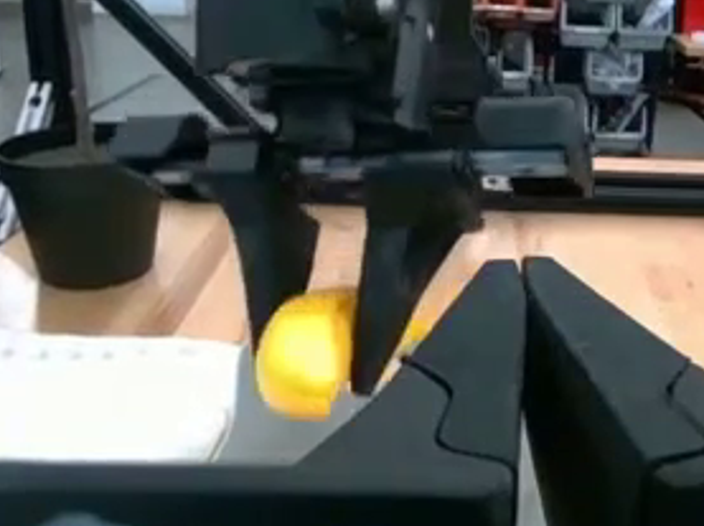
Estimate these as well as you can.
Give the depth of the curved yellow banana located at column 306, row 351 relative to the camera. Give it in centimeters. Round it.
26 cm.
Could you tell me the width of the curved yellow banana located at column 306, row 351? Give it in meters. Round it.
0.03 m.
